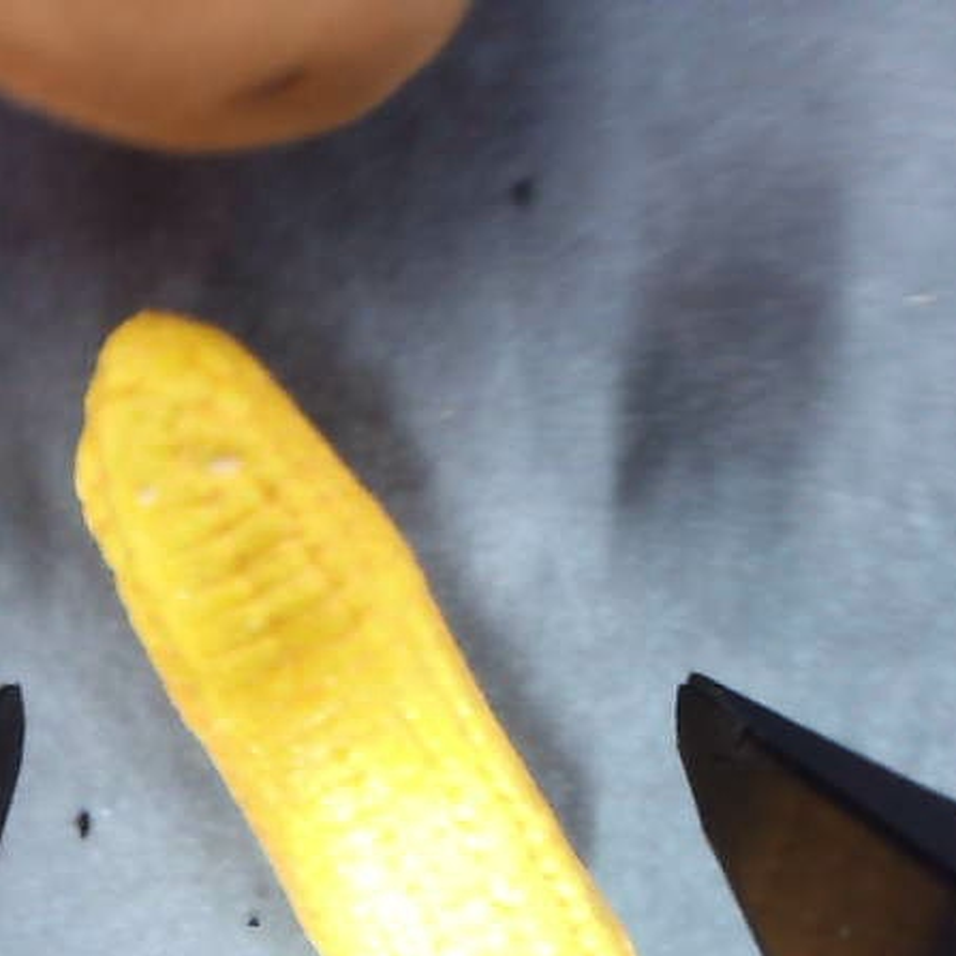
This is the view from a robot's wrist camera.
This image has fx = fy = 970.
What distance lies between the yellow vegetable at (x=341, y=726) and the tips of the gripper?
about 0.009 meters
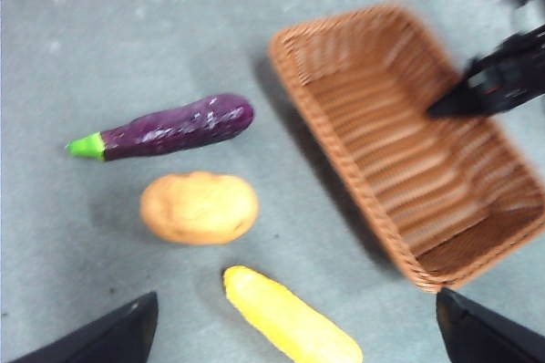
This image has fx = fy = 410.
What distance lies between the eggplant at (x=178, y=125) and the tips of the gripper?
about 0.291 meters
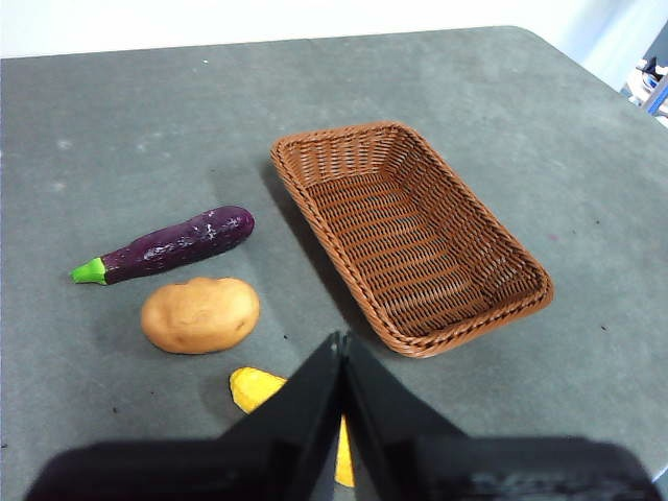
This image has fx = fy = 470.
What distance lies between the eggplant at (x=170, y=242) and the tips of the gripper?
about 0.347 meters
